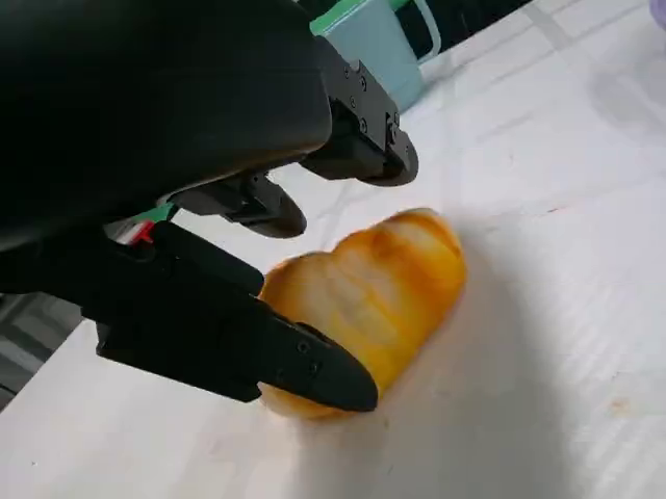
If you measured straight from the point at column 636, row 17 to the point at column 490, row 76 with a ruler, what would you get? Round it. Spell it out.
ten centimetres
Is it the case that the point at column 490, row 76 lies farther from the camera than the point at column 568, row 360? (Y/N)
Y
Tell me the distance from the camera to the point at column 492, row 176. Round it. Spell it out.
twenty-two centimetres
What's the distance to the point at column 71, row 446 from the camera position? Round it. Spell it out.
twenty-eight centimetres
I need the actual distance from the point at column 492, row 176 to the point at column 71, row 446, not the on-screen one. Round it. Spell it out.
thirty-two centimetres
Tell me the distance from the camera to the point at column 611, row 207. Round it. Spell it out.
fifteen centimetres
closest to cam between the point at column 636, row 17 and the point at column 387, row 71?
the point at column 636, row 17
